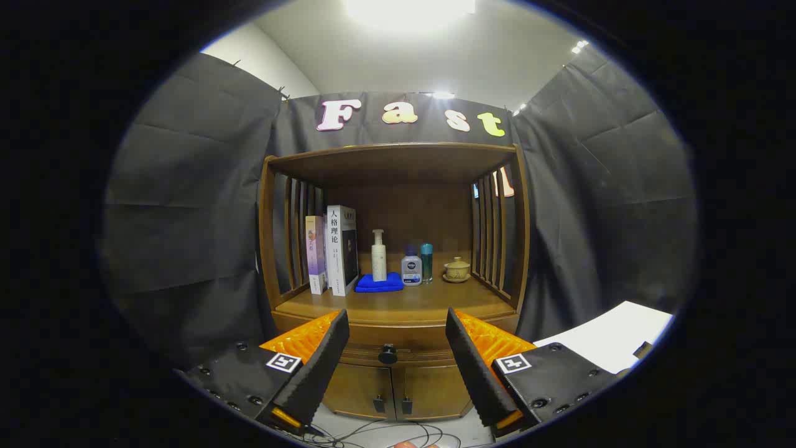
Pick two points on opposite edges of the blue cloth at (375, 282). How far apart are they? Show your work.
True span ≈ 12.5 cm
Edges: (358, 283), (402, 281)
Span in the image = √((402 - 358)² + (283 - 281)²) = 44 px
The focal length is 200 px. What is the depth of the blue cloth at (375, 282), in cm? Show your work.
Depth = focal length × true span / span in the image = 200 × 12.5 / 44 = 56.8 cm
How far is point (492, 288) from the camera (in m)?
0.489
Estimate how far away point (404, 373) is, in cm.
32.3
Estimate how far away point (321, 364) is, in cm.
7.1
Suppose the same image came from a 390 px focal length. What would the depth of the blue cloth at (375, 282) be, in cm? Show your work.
Depth = focal length × true span / span in the image = 390 × 12.5 / 44 = 110.8 cm
